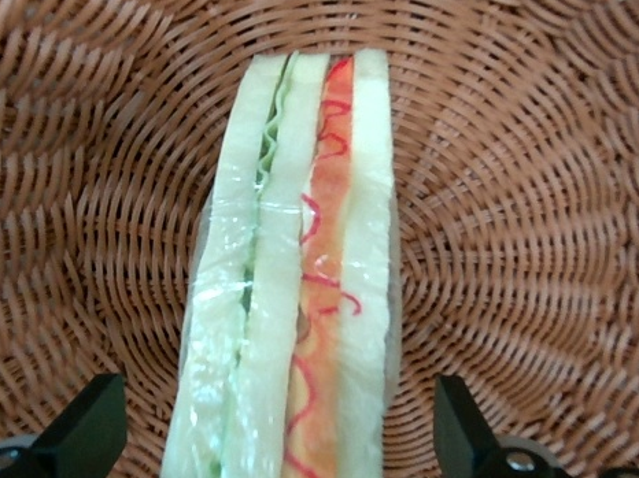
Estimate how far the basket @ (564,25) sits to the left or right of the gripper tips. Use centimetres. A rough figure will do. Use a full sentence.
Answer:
The TCP must translate sideways to align with the basket @ (564,25), by 10 centimetres right.
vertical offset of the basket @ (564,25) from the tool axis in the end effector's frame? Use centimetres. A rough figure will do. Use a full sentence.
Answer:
The up/down offset of the basket @ (564,25) from the tool axis, in the end effector's frame, is 11 centimetres up.
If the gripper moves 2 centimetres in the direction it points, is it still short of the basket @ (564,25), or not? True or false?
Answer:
true
